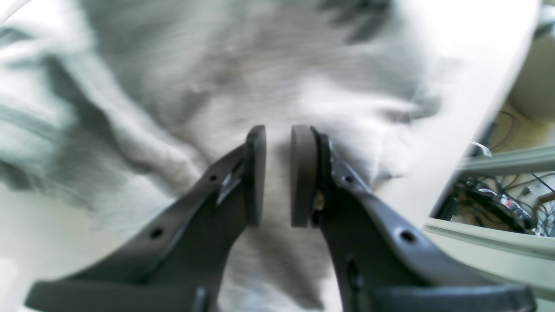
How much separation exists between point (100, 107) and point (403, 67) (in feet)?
0.751

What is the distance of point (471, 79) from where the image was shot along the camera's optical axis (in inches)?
8.24

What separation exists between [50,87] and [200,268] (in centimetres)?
17.4

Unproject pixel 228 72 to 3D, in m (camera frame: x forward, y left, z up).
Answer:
(0.177, 0.041, 0.065)

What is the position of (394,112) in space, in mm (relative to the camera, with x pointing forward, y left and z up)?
(190, -91, 37)

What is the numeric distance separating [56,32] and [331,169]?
20.6 centimetres

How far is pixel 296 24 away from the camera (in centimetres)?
18.5

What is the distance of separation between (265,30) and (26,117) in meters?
0.170

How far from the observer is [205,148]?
16.6 centimetres

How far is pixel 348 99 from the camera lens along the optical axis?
185mm

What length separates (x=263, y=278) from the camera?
0.162 metres

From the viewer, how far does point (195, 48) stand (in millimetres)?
174

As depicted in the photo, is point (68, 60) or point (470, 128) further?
point (470, 128)

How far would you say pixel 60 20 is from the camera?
0.157 meters

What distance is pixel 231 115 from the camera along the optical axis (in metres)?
0.174

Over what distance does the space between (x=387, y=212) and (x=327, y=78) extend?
14.7 cm

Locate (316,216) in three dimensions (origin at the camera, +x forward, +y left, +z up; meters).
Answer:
(0.091, -0.013, -0.023)

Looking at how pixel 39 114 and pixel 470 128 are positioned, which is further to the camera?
pixel 470 128

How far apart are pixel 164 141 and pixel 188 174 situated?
0.028 meters

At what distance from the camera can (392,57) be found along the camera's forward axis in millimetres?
193

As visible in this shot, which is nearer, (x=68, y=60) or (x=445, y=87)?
(x=68, y=60)
